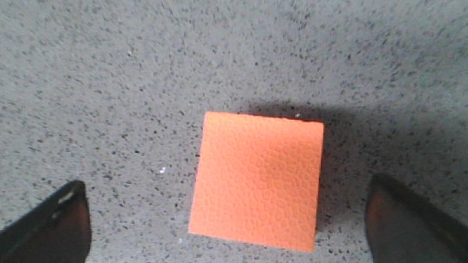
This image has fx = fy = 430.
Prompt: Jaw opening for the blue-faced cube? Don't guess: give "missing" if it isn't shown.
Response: missing

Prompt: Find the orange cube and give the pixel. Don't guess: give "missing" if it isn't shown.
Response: (257, 178)

